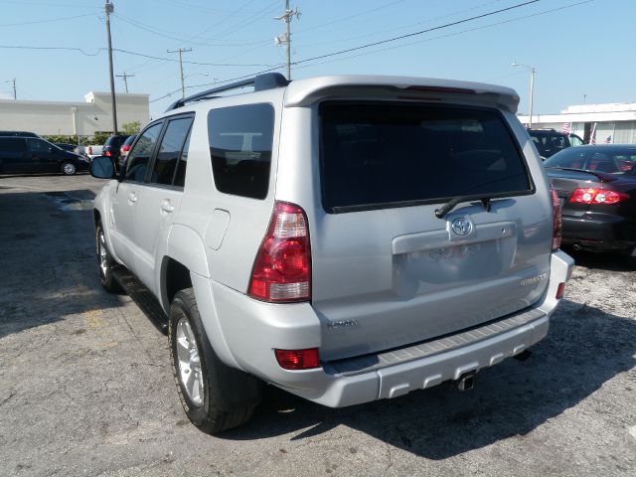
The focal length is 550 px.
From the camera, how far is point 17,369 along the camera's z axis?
4.02m

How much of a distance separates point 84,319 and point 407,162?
363 cm

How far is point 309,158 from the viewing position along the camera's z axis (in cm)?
248

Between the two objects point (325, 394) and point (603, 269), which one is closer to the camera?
point (325, 394)

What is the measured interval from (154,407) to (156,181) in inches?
63.6

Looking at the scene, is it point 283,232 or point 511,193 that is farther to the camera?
point 511,193

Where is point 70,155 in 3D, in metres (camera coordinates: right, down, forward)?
(-10.35, -3.47, 22.78)

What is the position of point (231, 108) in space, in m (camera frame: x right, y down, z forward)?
(-0.49, -0.73, 3.09)

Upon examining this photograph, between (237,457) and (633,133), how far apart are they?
61.8 m

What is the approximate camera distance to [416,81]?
2.76 meters

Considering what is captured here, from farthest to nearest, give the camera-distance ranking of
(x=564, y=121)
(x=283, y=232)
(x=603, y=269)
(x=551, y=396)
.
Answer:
(x=564, y=121) → (x=603, y=269) → (x=551, y=396) → (x=283, y=232)

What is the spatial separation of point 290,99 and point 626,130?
62183 millimetres

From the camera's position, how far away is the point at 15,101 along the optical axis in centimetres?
5212

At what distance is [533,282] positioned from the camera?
3199 millimetres

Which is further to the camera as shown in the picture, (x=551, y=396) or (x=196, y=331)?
(x=551, y=396)

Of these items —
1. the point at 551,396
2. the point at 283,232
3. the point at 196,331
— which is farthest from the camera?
the point at 551,396

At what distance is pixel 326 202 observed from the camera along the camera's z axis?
2.48m

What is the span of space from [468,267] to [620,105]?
2596 inches

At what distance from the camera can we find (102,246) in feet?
19.5

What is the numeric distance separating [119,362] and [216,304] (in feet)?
5.99

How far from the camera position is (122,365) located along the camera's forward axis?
4070mm

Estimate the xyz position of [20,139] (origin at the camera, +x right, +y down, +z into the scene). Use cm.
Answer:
(-1190, -395, 2181)

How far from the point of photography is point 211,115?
327 cm
